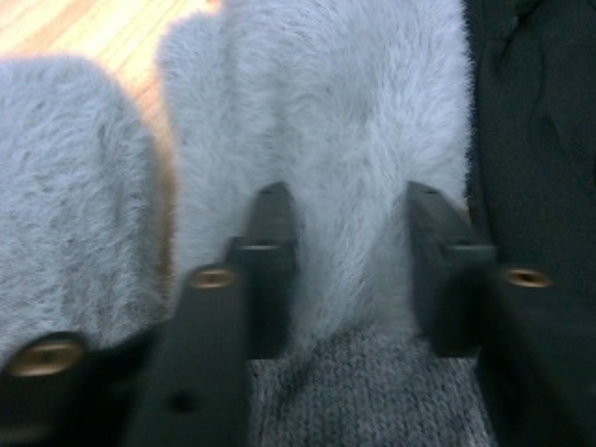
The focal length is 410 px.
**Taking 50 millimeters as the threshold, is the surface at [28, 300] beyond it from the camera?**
Yep

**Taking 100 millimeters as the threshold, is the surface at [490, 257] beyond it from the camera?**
Nope

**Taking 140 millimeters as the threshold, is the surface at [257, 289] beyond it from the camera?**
Nope

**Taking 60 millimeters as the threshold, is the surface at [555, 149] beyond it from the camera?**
Yep

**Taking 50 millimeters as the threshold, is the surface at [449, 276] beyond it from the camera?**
Yep

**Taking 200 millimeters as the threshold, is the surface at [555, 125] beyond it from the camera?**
Nope

